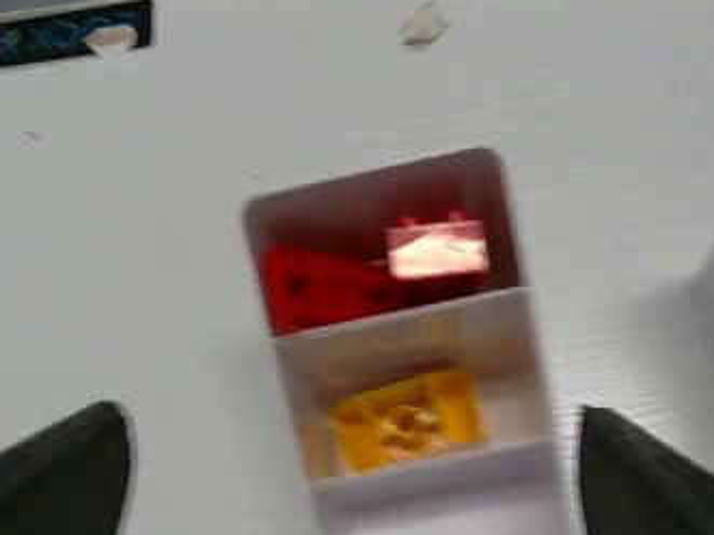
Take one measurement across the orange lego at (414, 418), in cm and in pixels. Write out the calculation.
True size ≈ 6.3 cm
Edges: (337, 440), (476, 401)
Size in the image = √((476 − 337)² + (440 − 401)²) = 144 px
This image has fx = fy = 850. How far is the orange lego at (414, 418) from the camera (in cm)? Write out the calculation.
Distance from the camera = focal length × true size / size in the image = 850 × 6.3 / 144 = 37.2 cm
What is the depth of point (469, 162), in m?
0.298
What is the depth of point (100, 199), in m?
0.456
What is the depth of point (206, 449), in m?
0.411
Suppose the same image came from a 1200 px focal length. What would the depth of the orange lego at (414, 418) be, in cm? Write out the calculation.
Distance from the camera = focal length × true size / size in the image = 1200 × 6.3 / 144 = 52.5 cm
